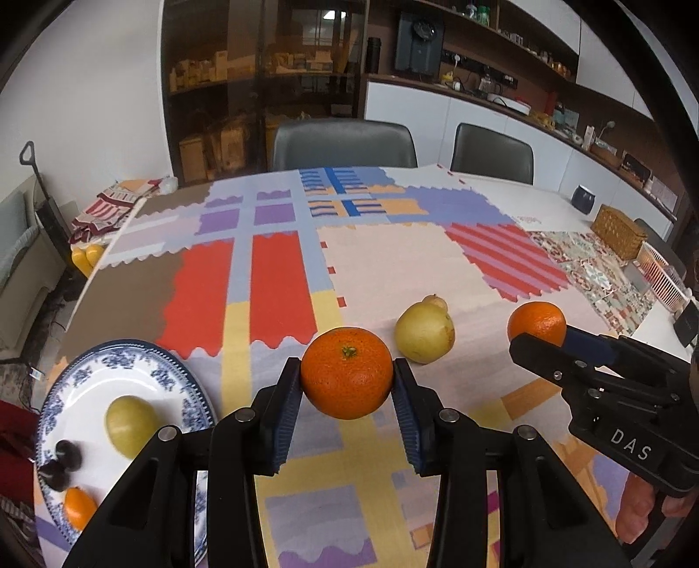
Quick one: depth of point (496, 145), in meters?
~0.74 meters
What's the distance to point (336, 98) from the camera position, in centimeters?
~104 centimeters
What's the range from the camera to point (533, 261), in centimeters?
~35 centimeters
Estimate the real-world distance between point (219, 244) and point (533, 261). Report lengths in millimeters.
~466 millimeters
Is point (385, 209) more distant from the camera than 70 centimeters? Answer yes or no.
no
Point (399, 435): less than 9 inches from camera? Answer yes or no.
yes
